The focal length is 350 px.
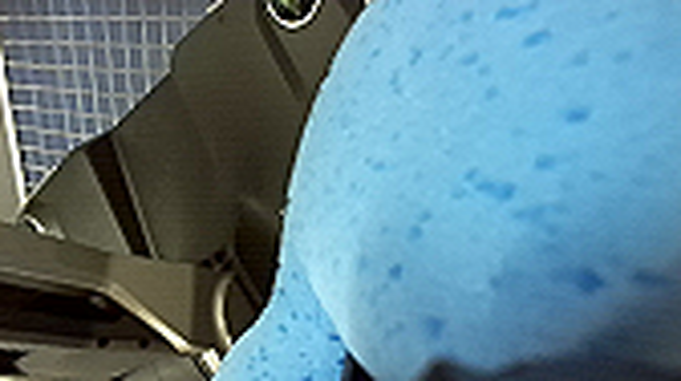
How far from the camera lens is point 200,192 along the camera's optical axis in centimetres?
45.0

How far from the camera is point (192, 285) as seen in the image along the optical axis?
1.022 ft

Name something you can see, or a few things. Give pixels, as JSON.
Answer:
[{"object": "sponge", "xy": [488, 184]}]

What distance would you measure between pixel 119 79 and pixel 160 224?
44.8cm

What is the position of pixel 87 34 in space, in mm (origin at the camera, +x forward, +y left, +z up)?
(750, 520, 341)

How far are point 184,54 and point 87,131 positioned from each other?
0.598m

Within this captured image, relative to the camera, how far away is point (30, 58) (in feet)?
2.689

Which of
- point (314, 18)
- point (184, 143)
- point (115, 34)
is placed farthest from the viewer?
point (115, 34)

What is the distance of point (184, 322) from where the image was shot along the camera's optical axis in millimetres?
293

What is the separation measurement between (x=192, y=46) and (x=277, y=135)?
0.138 meters

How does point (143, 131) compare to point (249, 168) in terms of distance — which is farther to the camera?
point (143, 131)

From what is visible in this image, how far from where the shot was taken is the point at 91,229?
50.1 cm

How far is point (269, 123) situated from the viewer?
36.6 cm

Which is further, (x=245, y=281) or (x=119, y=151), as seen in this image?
(x=119, y=151)

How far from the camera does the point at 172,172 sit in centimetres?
47.0

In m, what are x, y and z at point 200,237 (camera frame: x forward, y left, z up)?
(0.463, 0.170, -0.056)

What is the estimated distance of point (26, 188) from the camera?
0.932m

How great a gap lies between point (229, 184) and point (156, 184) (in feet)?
0.480
